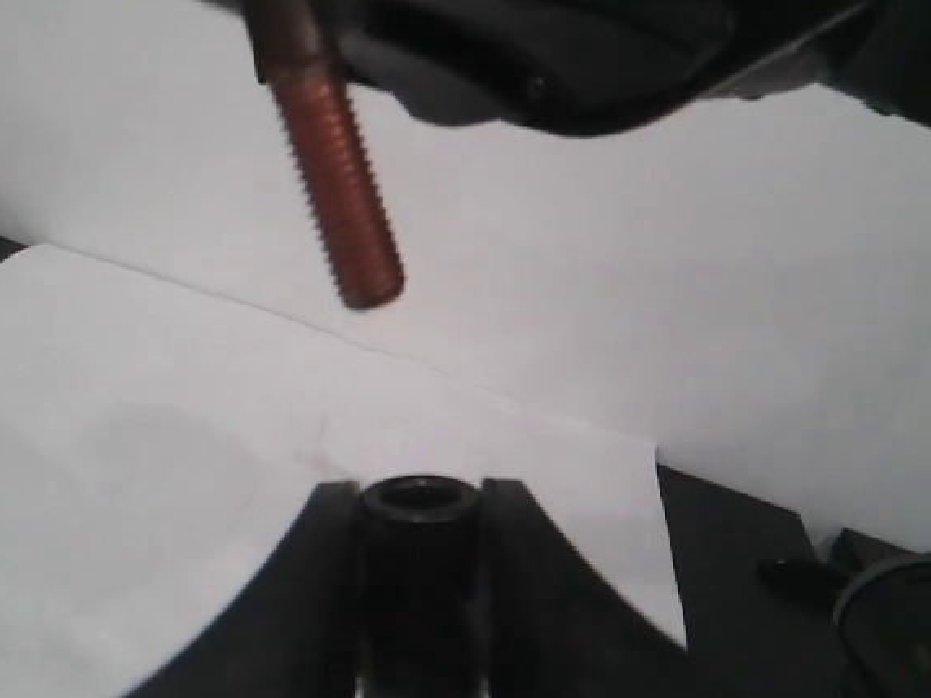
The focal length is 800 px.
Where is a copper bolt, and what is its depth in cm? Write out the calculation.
Position in the image: (295, 49)
Edges: (289, 138), (354, 115)
Size in pixels = √((354 − 289)² + (138 − 115)²) = 69 px
True size ≈ 1.1 cm
Depth = focal length × true size / size in pixels = 800 × 1.1 / 69 = 12.8 cm
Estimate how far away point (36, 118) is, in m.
0.70
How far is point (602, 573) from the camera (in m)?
0.54
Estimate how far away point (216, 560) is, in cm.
47.2
